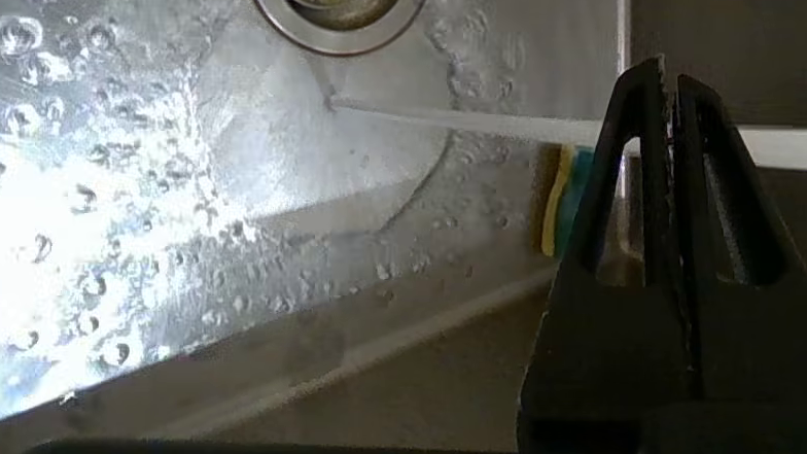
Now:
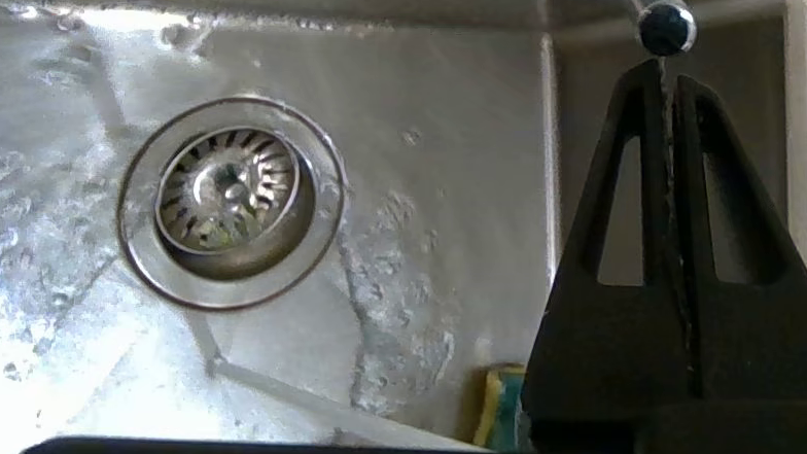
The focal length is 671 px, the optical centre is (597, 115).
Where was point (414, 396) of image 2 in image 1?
[500, 151]
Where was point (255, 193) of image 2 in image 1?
out of view
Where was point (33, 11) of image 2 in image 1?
out of view
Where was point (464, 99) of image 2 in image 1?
out of view
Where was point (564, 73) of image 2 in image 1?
out of view
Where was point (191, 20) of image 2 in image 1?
out of view
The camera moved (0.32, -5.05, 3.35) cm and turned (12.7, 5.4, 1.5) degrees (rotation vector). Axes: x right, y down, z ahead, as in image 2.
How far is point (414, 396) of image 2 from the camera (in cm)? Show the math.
In image 1: (500, 151)
Lens distortion: small
Corrected for the turn = (500, 151) rotated by (-12.7, -5.4, -1.5) degrees = (432, 310)
Parallax in y = 310 - 396 = -86 px
Pixels from centre = 310 - 115 = 195 px
Depth = (focal length · move down - pixels from centre · move ahead) / parallax = (671 · (-5.05) - 195 · 3.35) / (-86) = (-3388.55 - 653.25) / (-86) = -4041.8 / (-86) = 47.0 cm
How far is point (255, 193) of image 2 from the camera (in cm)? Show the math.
In image 1: out of view, so can't triangulate
Estimated depth ≈ 39.4 cm
